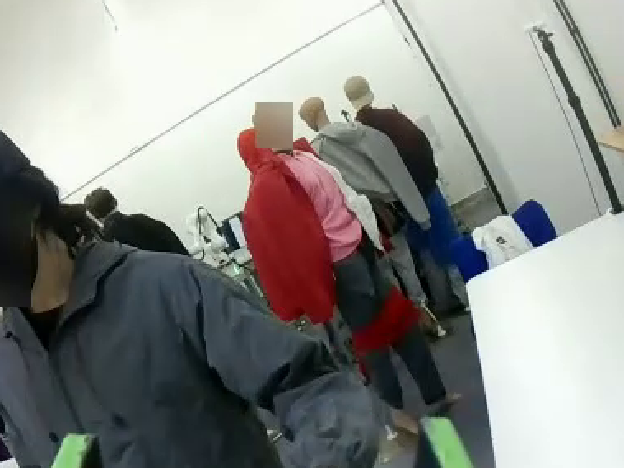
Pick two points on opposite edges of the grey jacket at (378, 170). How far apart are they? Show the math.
True span ~ 74.3 cm
Opposite edges: (329, 123), (429, 219)
Span in pixels = sqrt((429 - 329)**2 + (219 - 123)**2) = 139 px
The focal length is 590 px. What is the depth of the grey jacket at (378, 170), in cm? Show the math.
Distance = focal length * true span / span in pixels = 590 * 74.3 / 139 = 315.4 cm
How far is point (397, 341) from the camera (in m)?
2.47
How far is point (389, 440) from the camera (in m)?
2.62
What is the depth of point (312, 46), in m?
4.23
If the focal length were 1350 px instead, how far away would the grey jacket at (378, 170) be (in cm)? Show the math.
Distance = focal length * true span / span in pixels = 1350 * 74.3 / 139 = 721.6 cm
